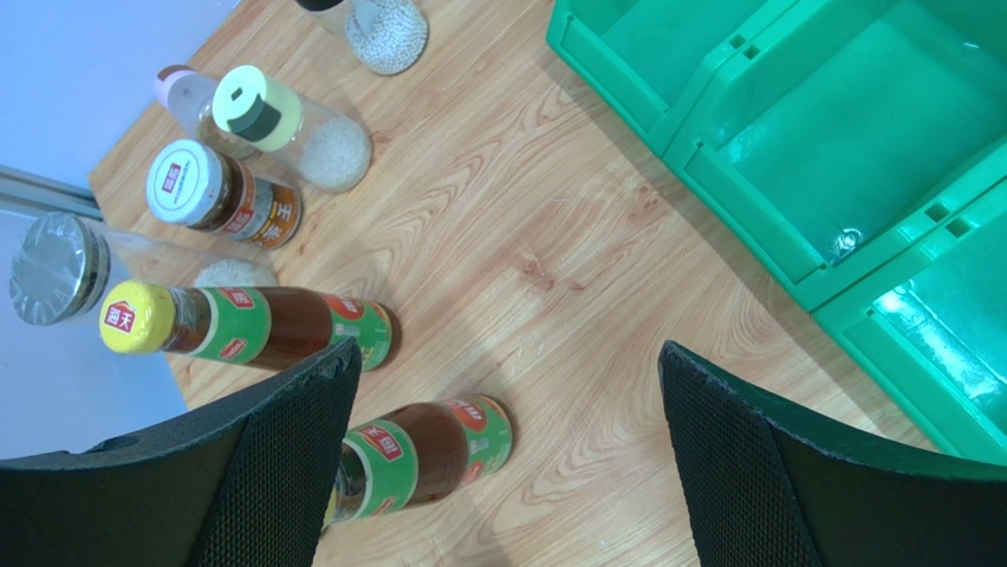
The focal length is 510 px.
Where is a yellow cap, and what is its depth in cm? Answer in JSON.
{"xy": [137, 310], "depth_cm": 21.6}
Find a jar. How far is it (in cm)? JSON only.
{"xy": [208, 195], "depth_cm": 35.2}
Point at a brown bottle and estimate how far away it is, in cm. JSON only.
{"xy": [421, 451], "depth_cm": 23.5}
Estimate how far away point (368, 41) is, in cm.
39.9
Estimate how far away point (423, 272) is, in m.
0.39
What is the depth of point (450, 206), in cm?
38.9
